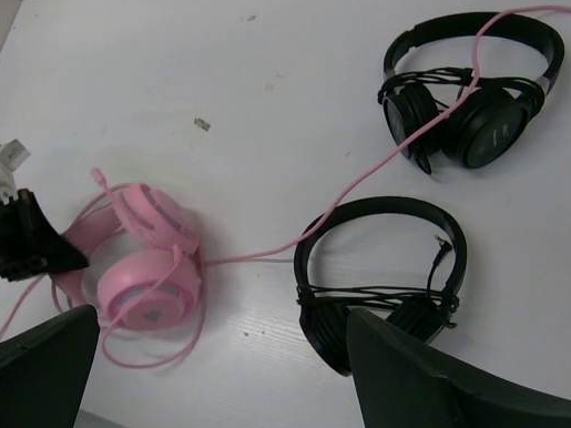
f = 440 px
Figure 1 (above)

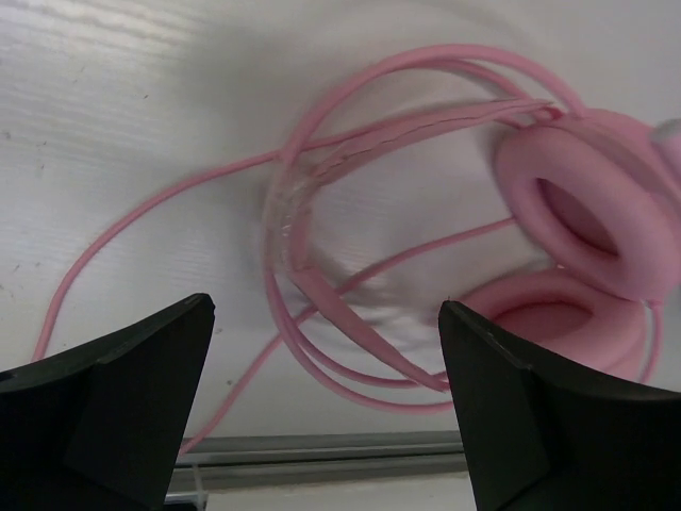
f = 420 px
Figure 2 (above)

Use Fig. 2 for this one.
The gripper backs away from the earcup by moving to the left.
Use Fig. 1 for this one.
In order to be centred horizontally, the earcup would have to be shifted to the right.
